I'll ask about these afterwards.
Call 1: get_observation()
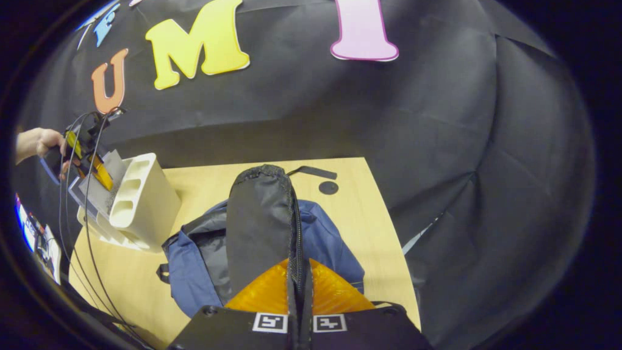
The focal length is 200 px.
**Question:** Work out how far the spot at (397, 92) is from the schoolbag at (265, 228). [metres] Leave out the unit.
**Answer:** 0.514

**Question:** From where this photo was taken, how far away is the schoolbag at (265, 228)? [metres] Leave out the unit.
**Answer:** 0.165

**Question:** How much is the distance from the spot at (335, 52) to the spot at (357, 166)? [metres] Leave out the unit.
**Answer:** 0.403

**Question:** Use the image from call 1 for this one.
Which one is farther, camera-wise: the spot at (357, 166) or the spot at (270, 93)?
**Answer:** spot at (357, 166)

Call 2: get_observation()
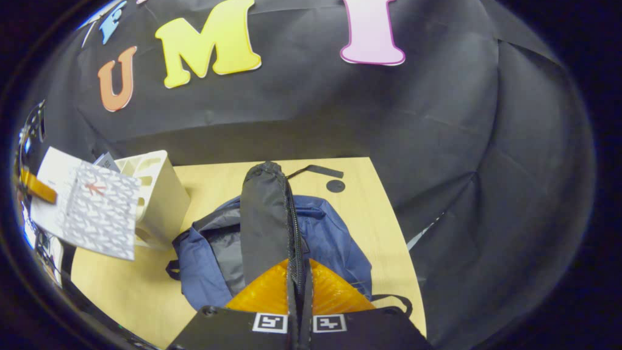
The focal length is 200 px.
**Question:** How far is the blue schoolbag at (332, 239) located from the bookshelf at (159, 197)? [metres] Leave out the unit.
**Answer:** 0.432

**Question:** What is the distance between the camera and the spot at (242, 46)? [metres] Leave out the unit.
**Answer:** 0.419

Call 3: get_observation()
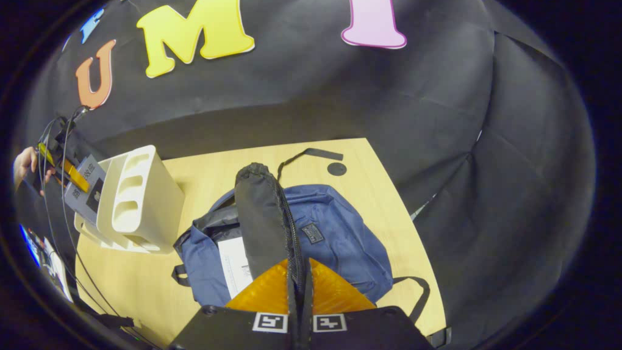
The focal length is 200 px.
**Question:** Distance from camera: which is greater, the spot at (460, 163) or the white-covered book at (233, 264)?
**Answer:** spot at (460, 163)

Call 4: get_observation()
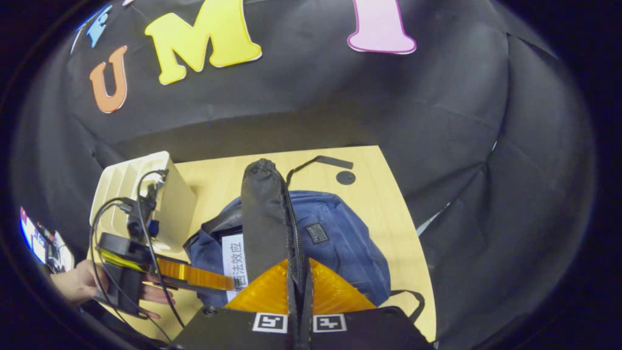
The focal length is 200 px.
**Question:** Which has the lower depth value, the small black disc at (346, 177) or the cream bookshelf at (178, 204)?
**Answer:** cream bookshelf

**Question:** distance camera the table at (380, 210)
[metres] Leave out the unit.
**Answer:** 0.485

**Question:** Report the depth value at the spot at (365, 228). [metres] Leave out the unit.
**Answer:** 0.397

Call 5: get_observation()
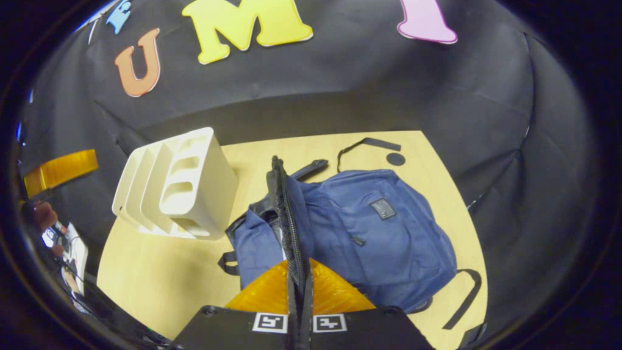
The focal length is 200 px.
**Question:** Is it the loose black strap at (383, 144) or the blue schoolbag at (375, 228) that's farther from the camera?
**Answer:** loose black strap

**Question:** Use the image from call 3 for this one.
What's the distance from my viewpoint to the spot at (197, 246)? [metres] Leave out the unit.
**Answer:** 0.362

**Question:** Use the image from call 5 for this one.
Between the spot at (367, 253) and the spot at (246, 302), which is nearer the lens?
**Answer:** spot at (246, 302)

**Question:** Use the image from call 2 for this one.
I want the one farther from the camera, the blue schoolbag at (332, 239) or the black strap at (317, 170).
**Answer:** black strap

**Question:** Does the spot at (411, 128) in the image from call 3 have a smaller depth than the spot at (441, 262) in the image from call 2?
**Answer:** yes

